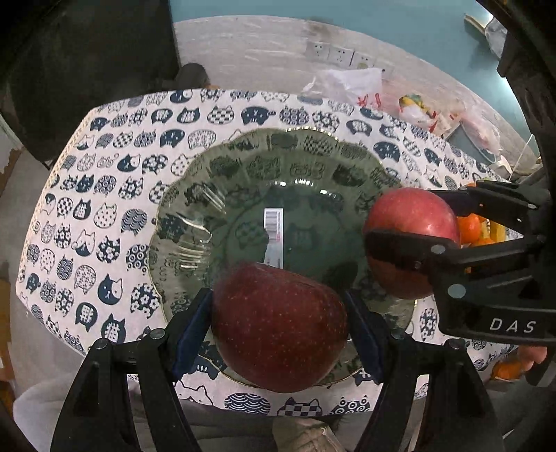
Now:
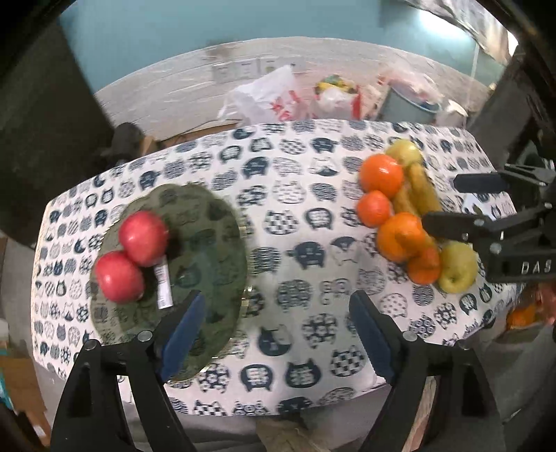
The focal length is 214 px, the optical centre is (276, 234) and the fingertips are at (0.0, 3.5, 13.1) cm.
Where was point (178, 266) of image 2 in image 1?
[289, 222]
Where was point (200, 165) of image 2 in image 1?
[327, 125]
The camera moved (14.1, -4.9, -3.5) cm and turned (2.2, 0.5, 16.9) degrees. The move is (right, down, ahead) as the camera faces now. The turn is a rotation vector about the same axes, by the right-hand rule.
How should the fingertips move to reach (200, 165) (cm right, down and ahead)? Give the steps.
Same point in image 1: (327, 125)
Lens distortion: too large to triangulate
Estimated depth ≈ 31.0 cm
Right of the camera ≈ -12.0 cm
Down from the camera ≈ -10.9 cm
Offset = (right, down, depth) - fingertips = (-12.0, -10.9, 31.0) - (0.0, 3.5, 13.1) = (-12.0, -14.4, 17.9) cm
Would the fingertips close on that exact spot? no
